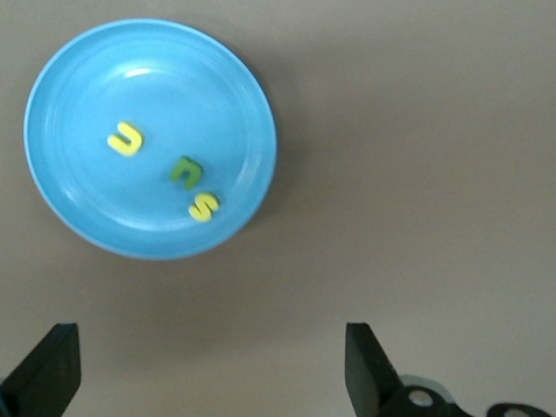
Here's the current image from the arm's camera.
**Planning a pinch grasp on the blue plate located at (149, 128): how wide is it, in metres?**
Best guess: 0.198 m.

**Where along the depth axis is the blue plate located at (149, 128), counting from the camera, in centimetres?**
It's about 37.0 cm away.

